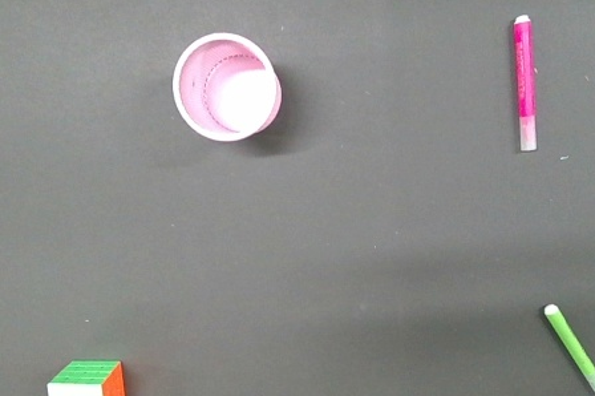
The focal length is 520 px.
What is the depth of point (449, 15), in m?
0.519
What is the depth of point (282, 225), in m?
0.572
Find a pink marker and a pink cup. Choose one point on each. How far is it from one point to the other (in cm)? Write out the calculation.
Pink marker: pixel (525, 60), depth ~ 51.8 cm
Pink cup: pixel (226, 88), depth ~ 53.6 cm
Offset in the image plane ~ 30.6 cm
Depth offset = 53.6 - 51.8 = 1.8 cm
Total distance = sqrt(offset in the image plane**2 + depth offset**2) = sqrt(30.6**2 + 1.8**2) = 30.7 cm
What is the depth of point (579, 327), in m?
0.590
